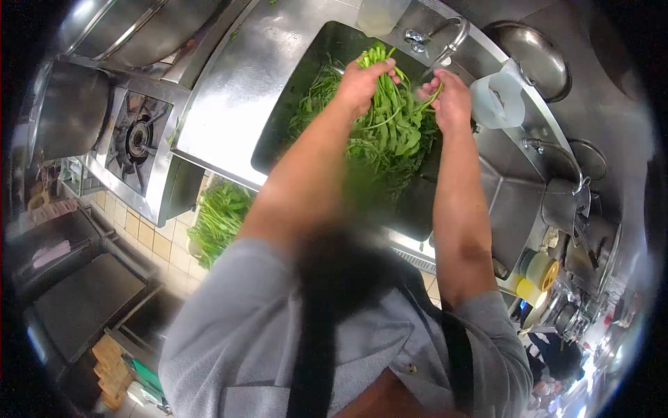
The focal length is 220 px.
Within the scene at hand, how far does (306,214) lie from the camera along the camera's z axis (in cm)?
28.5

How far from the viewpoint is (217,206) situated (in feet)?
2.059

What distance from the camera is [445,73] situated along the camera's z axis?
30.5 centimetres

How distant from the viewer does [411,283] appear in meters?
0.295

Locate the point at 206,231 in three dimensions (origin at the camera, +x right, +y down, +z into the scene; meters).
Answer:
(-0.428, 0.074, 0.627)

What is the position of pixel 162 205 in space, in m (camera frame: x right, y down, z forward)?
(-0.525, -0.014, 0.503)

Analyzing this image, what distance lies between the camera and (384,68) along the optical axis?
29.8 cm

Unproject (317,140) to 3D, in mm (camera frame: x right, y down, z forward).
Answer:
(-26, -106, 315)

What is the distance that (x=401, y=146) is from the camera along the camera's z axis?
18.31 inches

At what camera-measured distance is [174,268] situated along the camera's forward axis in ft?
4.182

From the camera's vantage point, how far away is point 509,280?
0.619m

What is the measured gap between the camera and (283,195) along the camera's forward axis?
0.297m
